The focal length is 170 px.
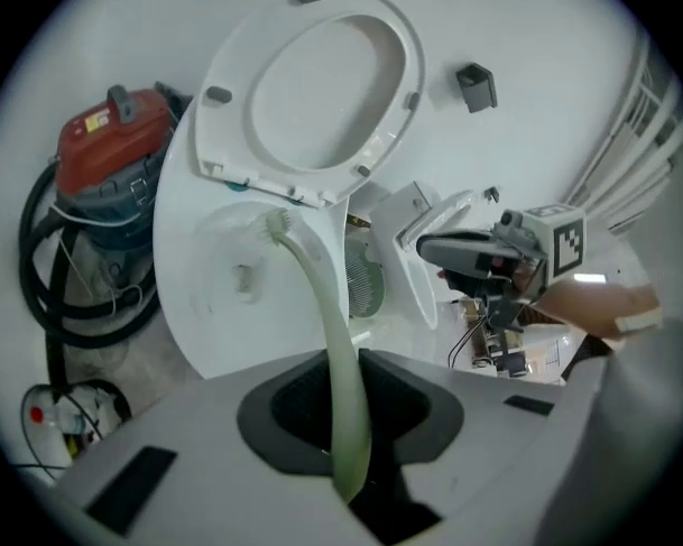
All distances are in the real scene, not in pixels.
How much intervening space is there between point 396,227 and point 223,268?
0.72 meters

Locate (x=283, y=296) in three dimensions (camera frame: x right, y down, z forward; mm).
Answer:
(-161, 66, 454)

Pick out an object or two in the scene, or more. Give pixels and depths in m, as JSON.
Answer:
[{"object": "brush handle", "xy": [339, 343], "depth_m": 0.101}]

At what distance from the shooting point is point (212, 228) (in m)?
0.29

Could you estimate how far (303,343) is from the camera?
380 millimetres

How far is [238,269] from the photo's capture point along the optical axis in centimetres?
46.7

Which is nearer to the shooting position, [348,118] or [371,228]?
[348,118]

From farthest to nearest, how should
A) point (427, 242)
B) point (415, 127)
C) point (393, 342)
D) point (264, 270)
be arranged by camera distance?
point (393, 342) → point (415, 127) → point (264, 270) → point (427, 242)

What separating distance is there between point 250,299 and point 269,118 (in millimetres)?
431

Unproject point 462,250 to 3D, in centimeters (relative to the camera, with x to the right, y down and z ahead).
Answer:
(11.7, -2.1, 14.2)

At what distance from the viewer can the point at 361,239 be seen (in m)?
0.74

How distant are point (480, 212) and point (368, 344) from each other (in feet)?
5.34

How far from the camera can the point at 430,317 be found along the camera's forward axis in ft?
2.67

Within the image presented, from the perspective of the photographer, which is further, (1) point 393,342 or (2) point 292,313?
(1) point 393,342

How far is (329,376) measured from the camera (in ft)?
0.29

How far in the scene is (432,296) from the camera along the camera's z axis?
0.92m

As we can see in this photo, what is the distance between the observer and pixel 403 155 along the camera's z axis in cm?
73.1

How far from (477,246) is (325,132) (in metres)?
0.34
